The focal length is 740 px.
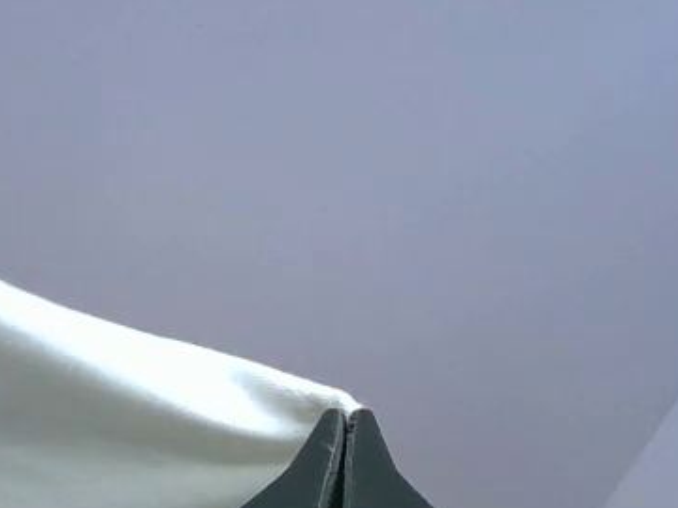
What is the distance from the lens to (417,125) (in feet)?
2.085

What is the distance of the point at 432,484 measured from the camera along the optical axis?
76.8 cm

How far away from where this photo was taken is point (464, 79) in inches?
24.22

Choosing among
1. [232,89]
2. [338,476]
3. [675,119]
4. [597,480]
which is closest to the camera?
[338,476]

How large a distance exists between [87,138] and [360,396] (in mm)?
357

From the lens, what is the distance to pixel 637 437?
698mm

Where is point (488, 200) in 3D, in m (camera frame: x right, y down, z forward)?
(0.131, -0.046, 0.646)

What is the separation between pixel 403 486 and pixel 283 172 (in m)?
0.588

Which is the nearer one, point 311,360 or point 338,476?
point 338,476

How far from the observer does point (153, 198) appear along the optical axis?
0.711 m

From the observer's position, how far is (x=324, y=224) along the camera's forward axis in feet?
2.249

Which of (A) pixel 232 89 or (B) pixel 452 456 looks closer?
(A) pixel 232 89

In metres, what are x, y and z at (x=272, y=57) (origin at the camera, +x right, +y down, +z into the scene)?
(-0.055, -0.163, 0.641)

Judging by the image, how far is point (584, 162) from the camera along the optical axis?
61.7 cm

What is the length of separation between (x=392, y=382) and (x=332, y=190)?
0.666 feet

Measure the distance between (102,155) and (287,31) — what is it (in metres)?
0.211

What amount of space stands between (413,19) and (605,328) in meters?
0.319

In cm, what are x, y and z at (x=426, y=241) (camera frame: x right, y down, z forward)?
(8.0, -1.0, 67.1)

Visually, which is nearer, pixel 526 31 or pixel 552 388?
pixel 526 31

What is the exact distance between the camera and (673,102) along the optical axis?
0.586m

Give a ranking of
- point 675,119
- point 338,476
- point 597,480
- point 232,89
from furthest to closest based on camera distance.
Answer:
point 597,480 → point 232,89 → point 675,119 → point 338,476

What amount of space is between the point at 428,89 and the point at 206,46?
0.191 metres

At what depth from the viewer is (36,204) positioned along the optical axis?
73.8 cm
